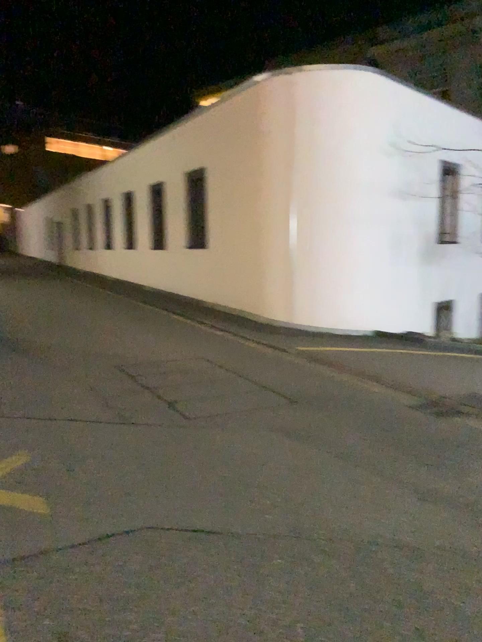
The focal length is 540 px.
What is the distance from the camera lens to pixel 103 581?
2432mm

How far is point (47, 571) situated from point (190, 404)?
8.42 ft

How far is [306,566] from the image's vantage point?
2586 millimetres

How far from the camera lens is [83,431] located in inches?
167

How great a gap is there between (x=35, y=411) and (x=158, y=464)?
5.10ft

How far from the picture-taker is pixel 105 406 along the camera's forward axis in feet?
15.8

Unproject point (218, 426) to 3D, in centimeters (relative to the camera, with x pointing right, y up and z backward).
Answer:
(-18, -94, -447)

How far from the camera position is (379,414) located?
4875 mm

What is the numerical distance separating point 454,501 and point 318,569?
1.18m

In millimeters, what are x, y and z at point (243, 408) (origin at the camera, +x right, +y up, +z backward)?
(32, -875, -4934)

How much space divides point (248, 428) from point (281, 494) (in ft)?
3.77

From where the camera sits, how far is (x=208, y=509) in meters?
3.10

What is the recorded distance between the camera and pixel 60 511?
3.03m

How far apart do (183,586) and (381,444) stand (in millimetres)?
2229

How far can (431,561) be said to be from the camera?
2.66 metres

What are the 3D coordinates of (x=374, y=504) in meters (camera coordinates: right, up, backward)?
(0.81, -1.14, -3.21)

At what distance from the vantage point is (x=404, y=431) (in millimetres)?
4441
